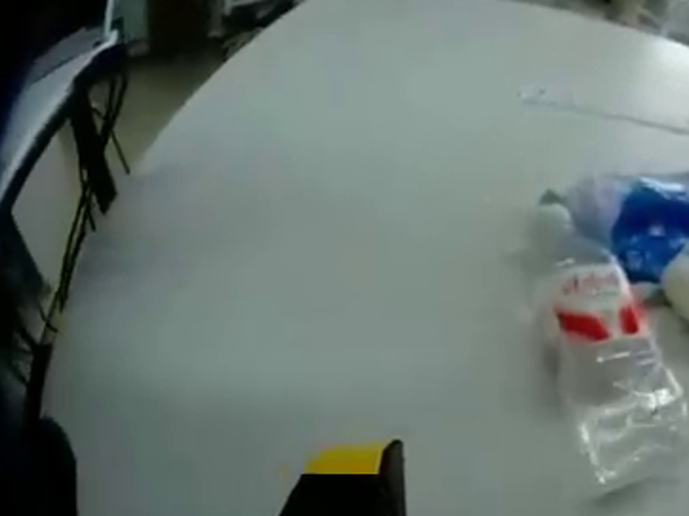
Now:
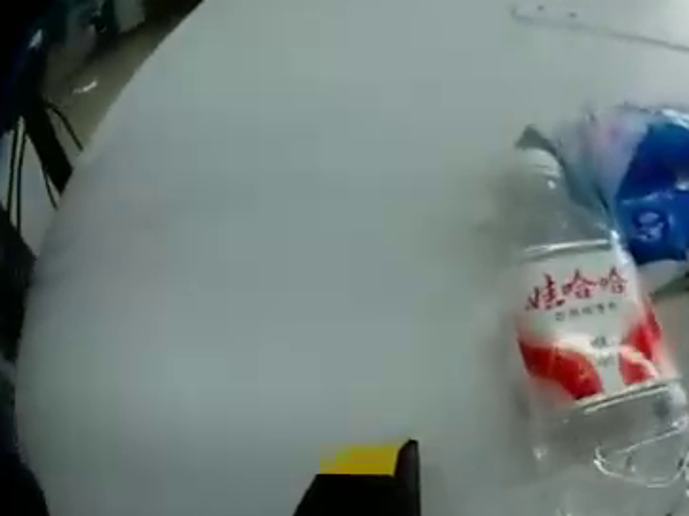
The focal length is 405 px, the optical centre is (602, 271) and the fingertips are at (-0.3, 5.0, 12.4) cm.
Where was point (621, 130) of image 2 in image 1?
[611, 191]
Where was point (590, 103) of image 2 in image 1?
[588, 171]
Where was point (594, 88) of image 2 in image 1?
[586, 157]
